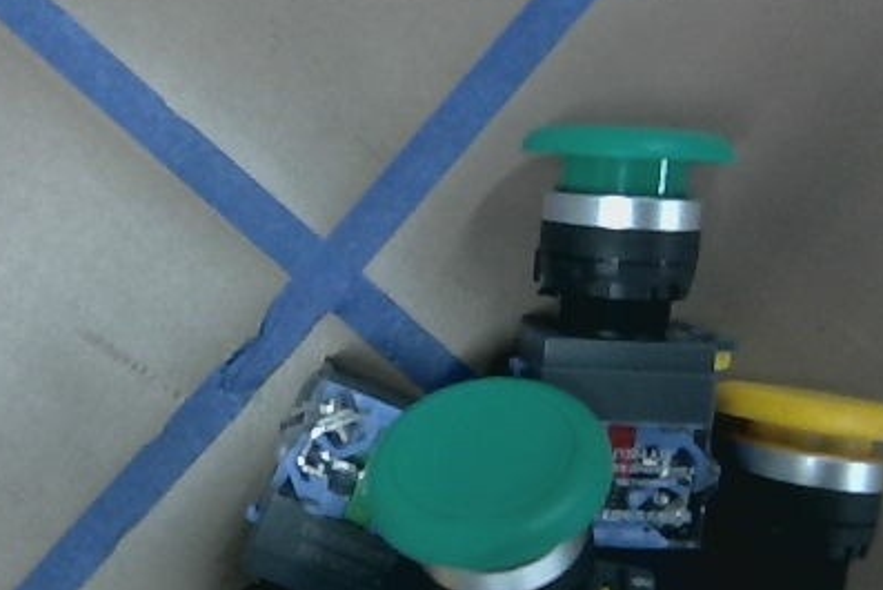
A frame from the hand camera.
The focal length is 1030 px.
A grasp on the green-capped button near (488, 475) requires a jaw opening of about 0.038 m.
